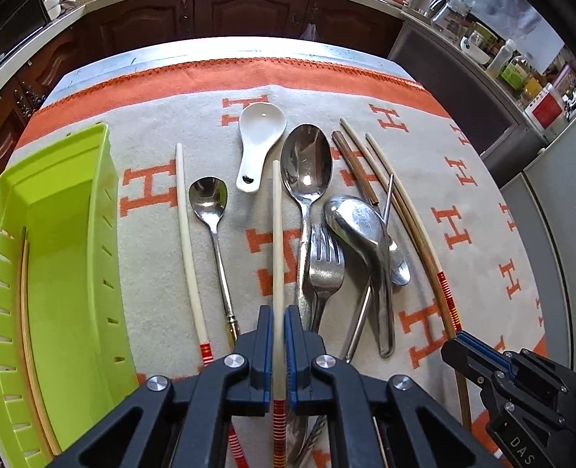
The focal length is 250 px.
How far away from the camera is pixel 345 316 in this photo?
0.146 m

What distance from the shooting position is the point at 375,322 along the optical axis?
148 mm

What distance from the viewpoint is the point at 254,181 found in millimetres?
142

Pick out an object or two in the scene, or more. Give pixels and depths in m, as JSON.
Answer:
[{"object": "white ceramic spoon", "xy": [260, 128], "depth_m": 0.198}, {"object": "fork", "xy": [327, 260], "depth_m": 0.142}, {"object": "green utensil tray", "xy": [62, 260], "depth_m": 0.118}, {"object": "large spoon", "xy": [306, 160], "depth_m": 0.173}, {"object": "small steel spoon", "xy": [207, 198], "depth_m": 0.155}, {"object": "ladle-like spoon", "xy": [360, 224], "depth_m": 0.153}]

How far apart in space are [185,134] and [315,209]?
127mm

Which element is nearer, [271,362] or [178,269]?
[271,362]

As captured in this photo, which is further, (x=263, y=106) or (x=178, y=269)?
(x=263, y=106)

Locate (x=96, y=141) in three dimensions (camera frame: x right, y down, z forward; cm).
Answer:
(-13.2, -6.8, 12.5)

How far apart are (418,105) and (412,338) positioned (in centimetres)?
34.2

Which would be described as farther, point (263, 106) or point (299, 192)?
point (263, 106)

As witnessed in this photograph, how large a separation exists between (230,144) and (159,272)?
11.5 centimetres

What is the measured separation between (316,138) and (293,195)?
1.95 inches

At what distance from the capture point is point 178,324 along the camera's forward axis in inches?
4.88

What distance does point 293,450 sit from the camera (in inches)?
4.00

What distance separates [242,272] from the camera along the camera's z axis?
0.146m

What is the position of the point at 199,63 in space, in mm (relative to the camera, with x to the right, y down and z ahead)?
(-107, -218, 242)

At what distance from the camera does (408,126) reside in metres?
0.267

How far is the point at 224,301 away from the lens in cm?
13.4
